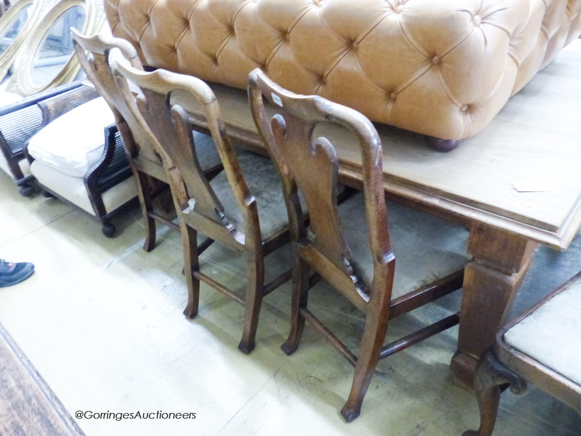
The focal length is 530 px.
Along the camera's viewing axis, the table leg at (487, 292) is 1.50 m out.
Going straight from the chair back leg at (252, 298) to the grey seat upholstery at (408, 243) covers 0.59 m.
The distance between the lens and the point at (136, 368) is 1.99 m.
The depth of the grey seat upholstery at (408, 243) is 1.67 m.
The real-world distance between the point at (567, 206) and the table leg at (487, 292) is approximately 0.35 m.
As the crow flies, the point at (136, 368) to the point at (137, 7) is 1.41 m.
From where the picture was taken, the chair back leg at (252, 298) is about 1.88 m away.
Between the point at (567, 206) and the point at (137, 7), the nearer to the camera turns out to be the point at (567, 206).
